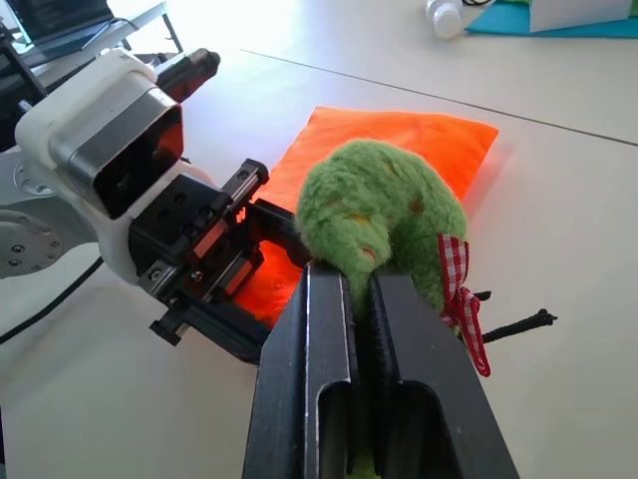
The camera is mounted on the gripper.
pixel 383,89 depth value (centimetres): 37
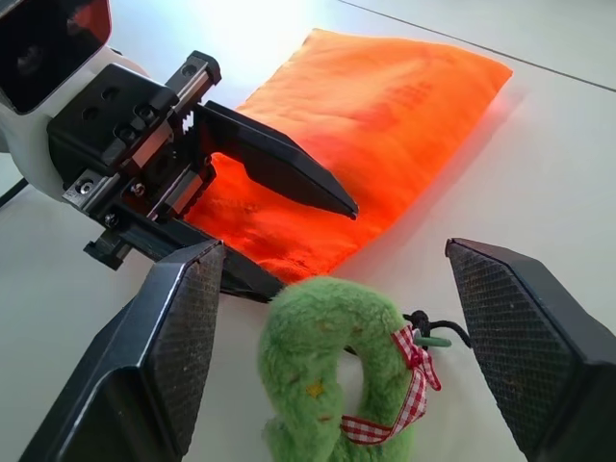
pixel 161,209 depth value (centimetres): 15
